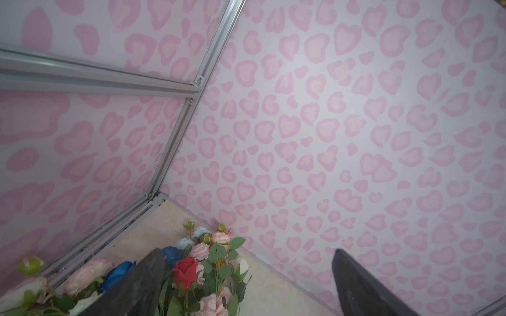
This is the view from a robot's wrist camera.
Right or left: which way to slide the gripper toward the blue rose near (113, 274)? left
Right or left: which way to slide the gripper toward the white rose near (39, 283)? left
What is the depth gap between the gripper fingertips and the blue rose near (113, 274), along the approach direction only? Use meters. 0.145
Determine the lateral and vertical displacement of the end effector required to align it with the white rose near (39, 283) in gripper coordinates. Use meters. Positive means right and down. [-0.344, 0.221]
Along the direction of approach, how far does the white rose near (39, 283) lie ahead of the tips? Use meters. 0.118
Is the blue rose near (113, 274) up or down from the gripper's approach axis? down
